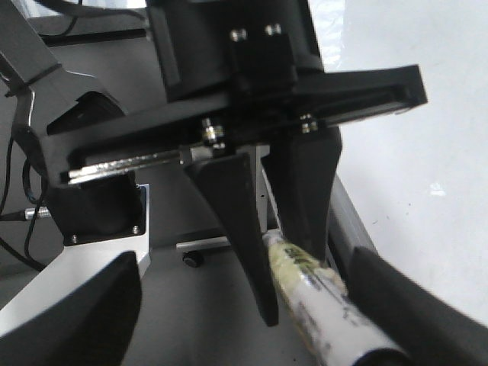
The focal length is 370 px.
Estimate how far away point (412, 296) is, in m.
0.084
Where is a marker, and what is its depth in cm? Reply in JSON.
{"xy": [320, 304], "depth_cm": 10.2}
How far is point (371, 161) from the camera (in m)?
0.349
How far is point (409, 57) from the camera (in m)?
0.367
